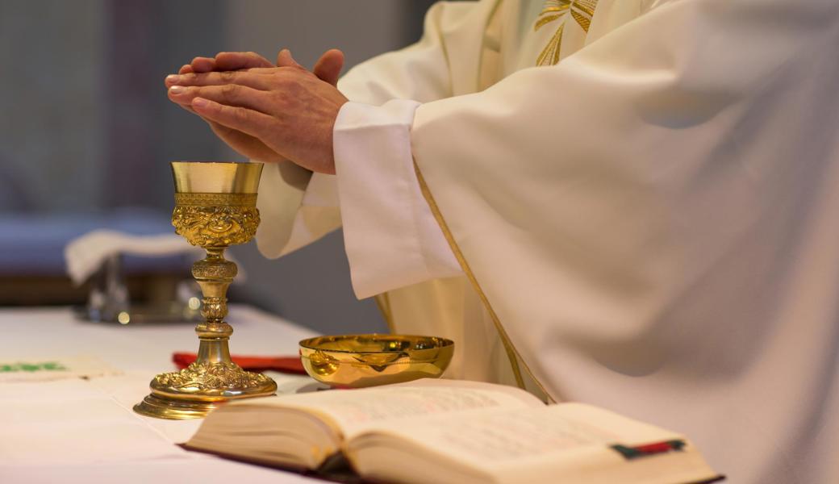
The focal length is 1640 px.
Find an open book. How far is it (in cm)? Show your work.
Position in the image: (448, 439)
Edges: (202, 426), (700, 456)
Apparent size = √((700 - 202)² + (456 - 426)²) = 499 px
Physical size ≈ 38.6 cm
Depth = focal length · physical size / apparent size = 1640 · 38.6 / 499 = 126.9 cm
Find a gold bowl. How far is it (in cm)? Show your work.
Position in the image: (375, 358)
Edges: (301, 360), (452, 355)
Apparent size = √((452 - 301)² + (360 - 355)²) = 151 px
Physical size ≈ 14.2 cm
Depth = focal length · physical size / apparent size = 1640 · 14.2 / 151 = 154.2 cm
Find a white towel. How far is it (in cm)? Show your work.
Position in the image: (121, 244)
Edges: (64, 253), (228, 256)
Apparent size = √((228 - 64)² + (256 - 253)²) = 164 px
Physical size ≈ 26.0 cm
Depth = focal length · physical size / apparent size = 1640 · 26.0 / 164 = 260.0 cm
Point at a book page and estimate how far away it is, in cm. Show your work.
Position in the image: (528, 434)
Edges: (368, 431), (674, 434)
Apparent size = √((674 - 368)² + (434 - 431)²) = 306 px
Physical size ≈ 23.5 cm
Depth = focal length · physical size / apparent size = 1640 · 23.5 / 306 = 125.9 cm
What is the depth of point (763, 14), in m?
1.51
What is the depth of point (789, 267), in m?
1.54
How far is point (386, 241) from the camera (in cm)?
157.1
